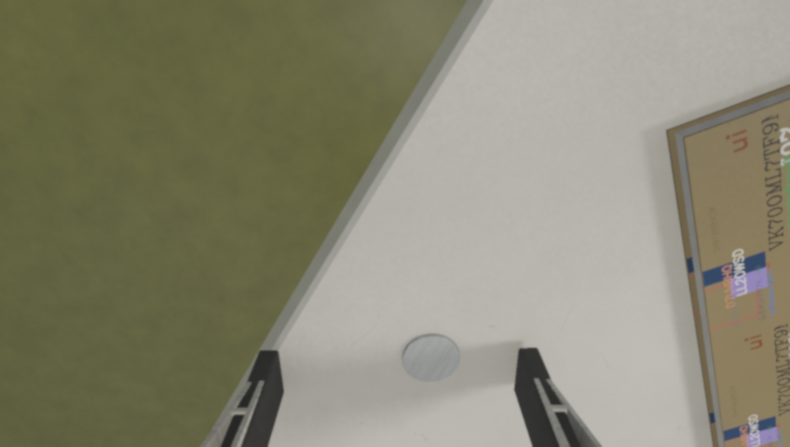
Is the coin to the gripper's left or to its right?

right

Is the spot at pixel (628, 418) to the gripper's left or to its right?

right

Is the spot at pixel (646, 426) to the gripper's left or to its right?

right

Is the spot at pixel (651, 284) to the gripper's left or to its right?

right

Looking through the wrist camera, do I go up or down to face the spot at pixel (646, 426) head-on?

down

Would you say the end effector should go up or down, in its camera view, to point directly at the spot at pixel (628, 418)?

down

